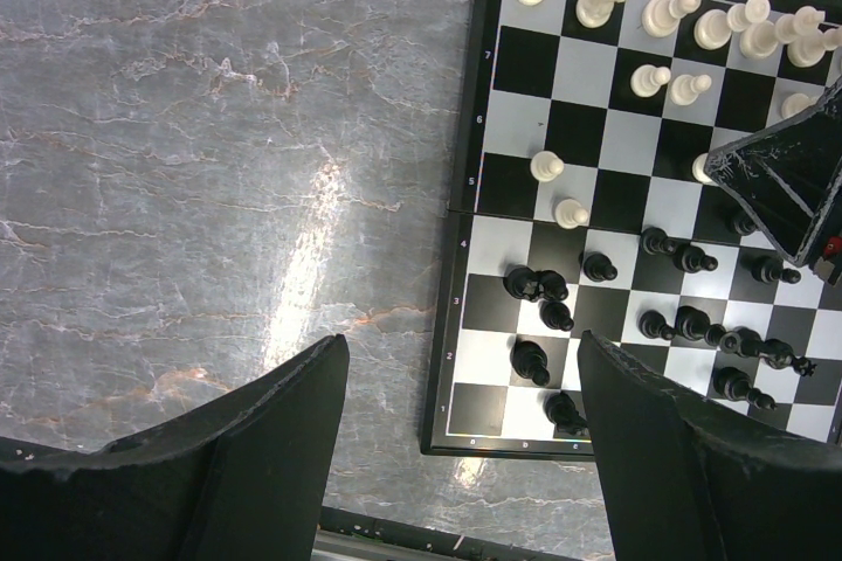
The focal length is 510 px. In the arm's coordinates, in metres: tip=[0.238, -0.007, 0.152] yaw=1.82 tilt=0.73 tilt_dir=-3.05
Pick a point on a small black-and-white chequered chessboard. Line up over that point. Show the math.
Small black-and-white chequered chessboard: at (552, 102)
Going straight down, the gripper lands at: (429, 274)
Gap right in the image ≈ 0.065 m
Gap up in the image ≈ 0.093 m
Image right, in the arm's axes = (cos(yaw), sin(yaw)) = (cos(1.82), sin(1.82)) = (-0.247, 0.969)
Image up, in the arm's axes = (-sin(yaw), cos(yaw)) = (-0.969, -0.247)
Move = gap right · image right + gap up · image up = 0.065 · (-0.247, 0.969) + 0.093 · (-0.969, -0.247) = (-0.106, 0.040) m
New position = tip + move = (0.238, -0.007) + (-0.106, 0.040) = (0.132, 0.033) m
Length of the move = √((-0.106)² + 0.040²) = 0.113 m
Lined up before moving (within 0.02 m)? 0.113 ≥ 0.02, so no
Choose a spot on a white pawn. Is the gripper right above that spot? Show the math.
White pawn: at (651, 76)
Going straight down, the gripper lands at: (429, 274)
Gap right in the image ≈ 0.111 m
Gap up in the image ≈ 0.104 m
Image right, in the arm's axes = (cos(yaw), sin(yaw)) = (cos(1.82), sin(1.82)) = (-0.247, 0.969)
Image up, in the arm's axes = (-sin(yaw), cos(yaw)) = (-0.969, -0.247)
Move = gap right · image right + gap up · image up = 0.111 · (-0.247, 0.969) + 0.104 · (-0.969, -0.247) = (-0.128, 0.082) m
New position = tip + move = (0.238, -0.007) + (-0.128, 0.082) = (0.110, 0.075) m
Length of the move = √((-0.128)² + 0.082²) = 0.152 m
Lined up (within 0.02 m)? 0.152 ≥ 0.02, so no
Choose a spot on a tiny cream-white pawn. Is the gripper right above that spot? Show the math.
Tiny cream-white pawn: at (545, 164)
Going straight down, the gripper lands at: (429, 274)
Gap right in the image ≈ 0.058 m
Gap up in the image ≈ 0.061 m
Image right, in the arm's axes = (cos(yaw), sin(yaw)) = (cos(1.82), sin(1.82)) = (-0.247, 0.969)
Image up, in the arm's axes = (-sin(yaw), cos(yaw)) = (-0.969, -0.247)
Move = gap right · image right + gap up · image up = 0.058 · (-0.247, 0.969) + 0.061 · (-0.969, -0.247) = (-0.073, 0.041) m
New position = tip + move = (0.238, -0.007) + (-0.073, 0.041) = (0.165, 0.034) m
Length of the move = √((-0.073)² + 0.041²) = 0.084 m
Lined up (within 0.02 m)? 0.084 ≥ 0.02, so no
